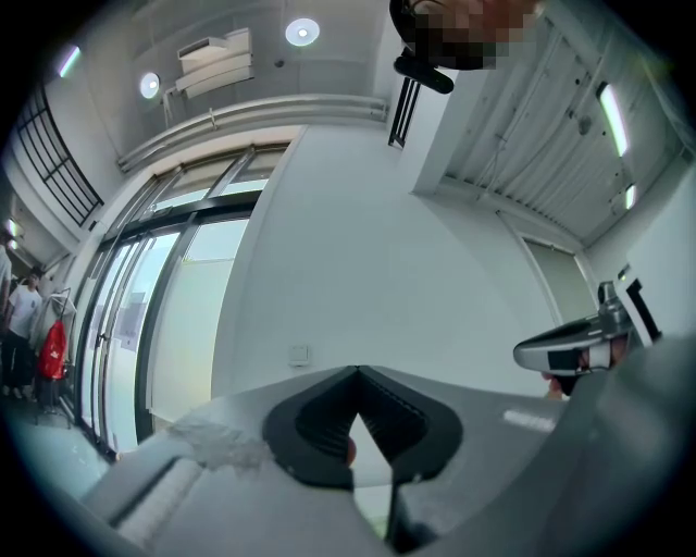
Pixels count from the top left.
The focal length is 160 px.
the point at (342, 338) depth value ... 64.8 cm.
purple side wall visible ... No.
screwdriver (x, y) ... No screwdriver in view.
pixel of the plain white wall ... (358, 272)
